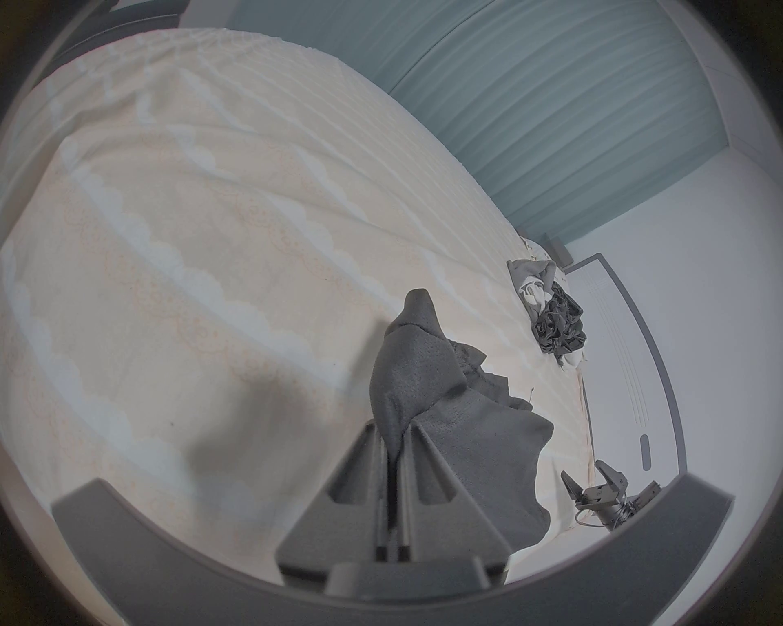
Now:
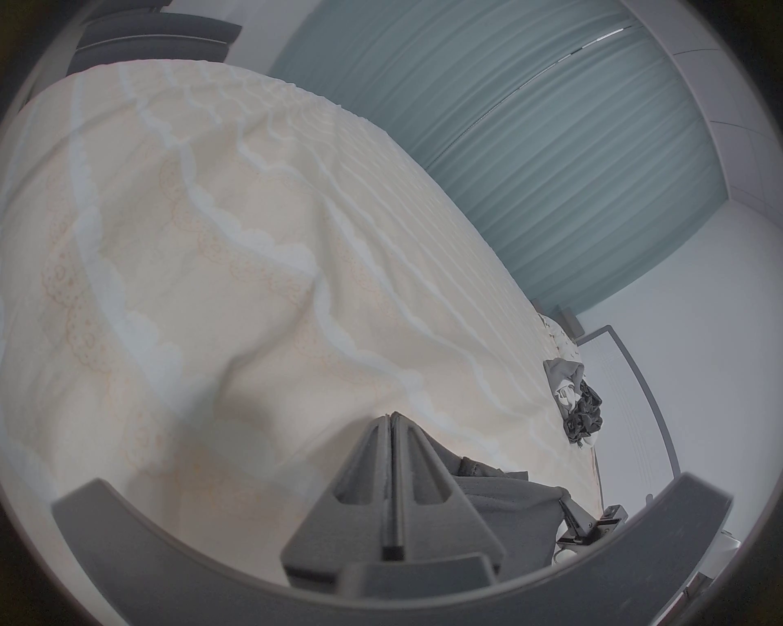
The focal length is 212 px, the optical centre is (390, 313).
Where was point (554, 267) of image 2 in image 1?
[538, 190]
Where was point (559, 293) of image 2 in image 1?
[545, 220]
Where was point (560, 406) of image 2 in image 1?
[527, 307]
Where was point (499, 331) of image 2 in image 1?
[411, 184]
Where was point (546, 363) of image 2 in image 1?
[510, 263]
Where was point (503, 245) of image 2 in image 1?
[480, 166]
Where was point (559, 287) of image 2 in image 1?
[545, 213]
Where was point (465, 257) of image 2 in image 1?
[387, 133]
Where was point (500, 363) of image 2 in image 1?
[386, 192]
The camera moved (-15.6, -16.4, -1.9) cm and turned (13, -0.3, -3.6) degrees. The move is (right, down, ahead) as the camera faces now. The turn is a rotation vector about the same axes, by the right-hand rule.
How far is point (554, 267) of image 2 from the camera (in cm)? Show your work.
Same point in image 1: (538, 190)
Lens distortion: too large to triangulate
Estimated depth ~ 136.8 cm
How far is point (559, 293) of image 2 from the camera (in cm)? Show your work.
Same point in image 1: (545, 220)
Lens distortion: too large to triangulate
Estimated depth ~ 146.2 cm
